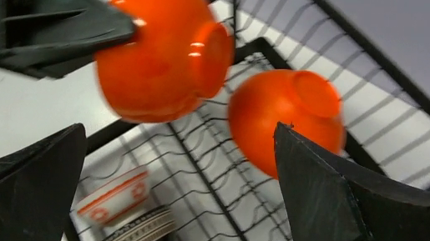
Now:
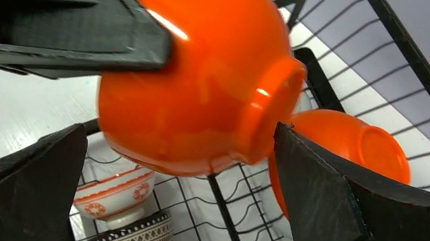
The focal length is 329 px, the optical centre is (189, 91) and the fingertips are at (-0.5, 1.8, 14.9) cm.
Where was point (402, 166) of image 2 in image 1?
[331, 96]
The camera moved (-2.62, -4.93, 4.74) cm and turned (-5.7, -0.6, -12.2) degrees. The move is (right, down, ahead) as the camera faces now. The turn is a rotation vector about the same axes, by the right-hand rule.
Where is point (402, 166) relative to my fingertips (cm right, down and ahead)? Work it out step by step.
Same point in image 1: (331, 96)
Lens distortion: small
Without the rotation = (331, 96) rotated by (5.7, 0.6, 12.2) degrees = (334, 94)
Parallax in y = 94 − 166 = -72 px
Pixels from centre = 94 − 91 = 3 px
Depth = (focal length × move down − pixels from centre × move ahead) ÷ parallax = (329 × (-4.93) − 3 × 4.74) ÷ (-72) = (-1621.97 − 14.22) ÷ (-72) = -1636.19 ÷ (-72) = 22.7 cm
Right of the camera ≈ 14.9 cm
Down from the camera ≈ 5.2 cm
From the fingertips = (right, down, depth) − fingertips = (14.9, 5.2, 22.7) − (-0.5, 1.8, 14.9) = (15.4, 3.4, 7.8) cm
Between the fingers? no
